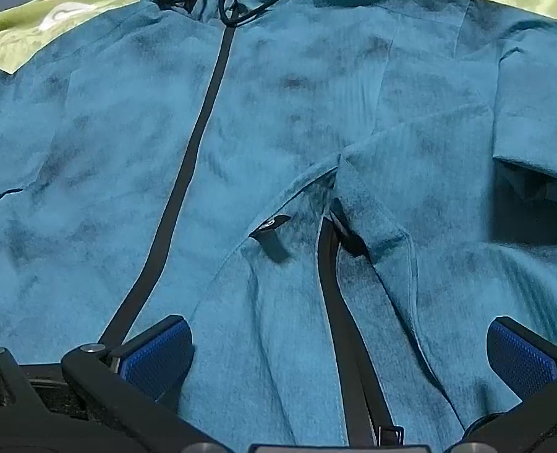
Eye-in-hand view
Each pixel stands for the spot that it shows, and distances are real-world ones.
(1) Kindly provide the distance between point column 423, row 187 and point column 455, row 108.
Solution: about 0.092 metres
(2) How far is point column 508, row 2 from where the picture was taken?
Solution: about 0.521 metres
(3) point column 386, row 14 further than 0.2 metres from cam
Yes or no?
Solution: yes
